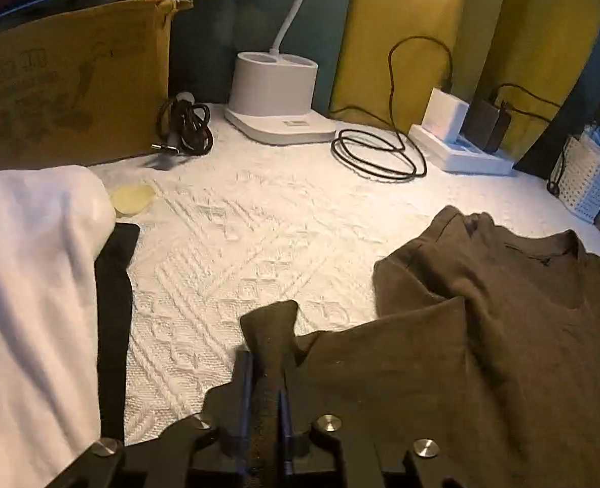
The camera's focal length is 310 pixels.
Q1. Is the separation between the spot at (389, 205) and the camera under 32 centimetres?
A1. Yes

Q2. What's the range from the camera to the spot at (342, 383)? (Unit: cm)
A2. I'd say 12.1 centimetres.

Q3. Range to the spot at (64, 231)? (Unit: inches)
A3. I'd say 4.4 inches.

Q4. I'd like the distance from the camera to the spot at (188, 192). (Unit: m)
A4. It's about 0.202 metres away.

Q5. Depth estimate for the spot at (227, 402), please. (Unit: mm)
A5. Roughly 81 millimetres.

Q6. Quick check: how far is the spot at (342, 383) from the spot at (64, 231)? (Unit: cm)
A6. Somewhere around 14.2 centimetres.

